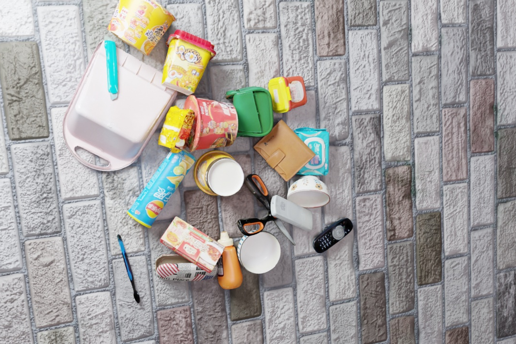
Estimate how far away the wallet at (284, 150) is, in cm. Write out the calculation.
Edge pixels: (266, 134), (300, 168)
True span ≈ 12.8 cm
Span in pixels = √((300 - 266)² + (168 - 134)²) = 48 px
Focal length ≈ 440 px
Depth = focal length · true span / span in pixels = 440 · 12.8 / 48 = 117.3 cm
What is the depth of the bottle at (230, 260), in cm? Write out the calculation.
Edge pixels: (226, 231), (227, 289)
True span ≈ 15.5 cm
Span in pixels = √((227 - 226)² + (289 - 231)²) = 58 px
Depth = focal length · true span / span in pixels = 440 · 15.5 / 58 = 117.6 cm
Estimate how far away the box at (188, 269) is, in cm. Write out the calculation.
Edge pixels: (155, 266), (217, 269)
True span ≈ 15.9 cm
Span in pixels = √((217 - 155)² + (269 - 266)²) = 62 px
Depth = focal length · true span / span in pixels = 440 · 15.9 / 62 = 112.8 cm
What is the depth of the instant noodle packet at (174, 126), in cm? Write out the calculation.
Edge pixels: (189, 109), (174, 152)
True span ≈ 11.1 cm
Span in pixels = √((189 - 174)² + (152 - 109)²) = 46 px
Depth = focal length · true span / span in pixels = 440 · 11.1 / 46 = 106.2 cm
